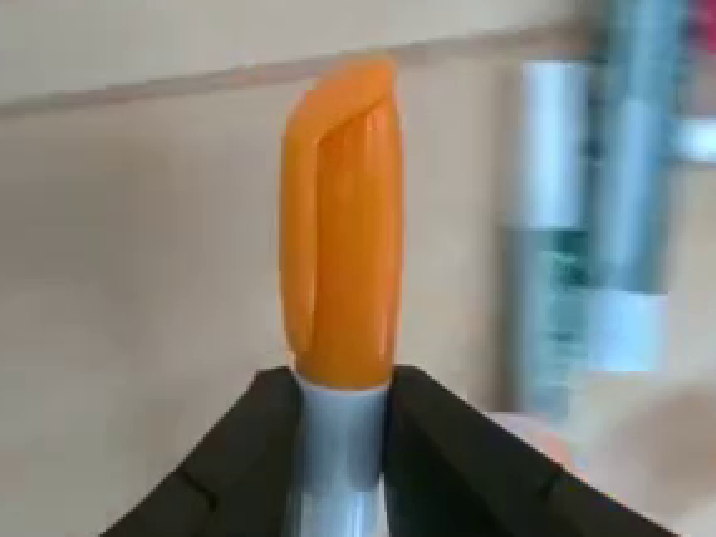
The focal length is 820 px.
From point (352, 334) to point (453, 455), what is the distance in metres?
0.021

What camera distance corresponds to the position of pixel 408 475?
91 mm

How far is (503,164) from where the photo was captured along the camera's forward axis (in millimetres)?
155

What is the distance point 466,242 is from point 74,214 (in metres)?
0.075

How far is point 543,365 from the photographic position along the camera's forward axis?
0.162 metres

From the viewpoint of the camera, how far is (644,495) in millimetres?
211

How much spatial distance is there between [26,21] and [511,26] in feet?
0.287

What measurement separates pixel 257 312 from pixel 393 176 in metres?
0.041

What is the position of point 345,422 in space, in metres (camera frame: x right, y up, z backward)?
(-0.002, -0.019, -0.099)

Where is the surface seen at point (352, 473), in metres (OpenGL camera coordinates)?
(-0.001, -0.025, -0.101)

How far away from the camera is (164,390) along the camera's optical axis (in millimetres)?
118

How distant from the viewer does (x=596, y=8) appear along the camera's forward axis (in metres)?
0.163

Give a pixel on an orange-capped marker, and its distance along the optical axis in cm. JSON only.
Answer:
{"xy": [340, 262], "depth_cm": 9.3}

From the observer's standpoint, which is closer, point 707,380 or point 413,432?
point 413,432

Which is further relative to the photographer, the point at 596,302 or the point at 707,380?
the point at 707,380

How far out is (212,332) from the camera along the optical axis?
0.121 meters

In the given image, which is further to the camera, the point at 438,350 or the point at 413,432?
the point at 438,350

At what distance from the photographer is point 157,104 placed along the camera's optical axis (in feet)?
0.357
